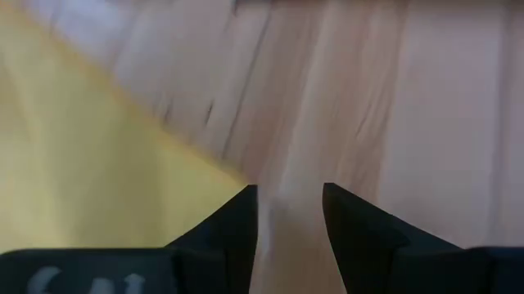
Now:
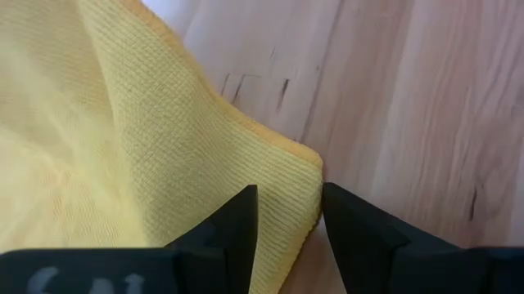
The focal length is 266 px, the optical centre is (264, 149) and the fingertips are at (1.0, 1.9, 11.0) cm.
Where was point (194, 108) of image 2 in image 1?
[125, 130]
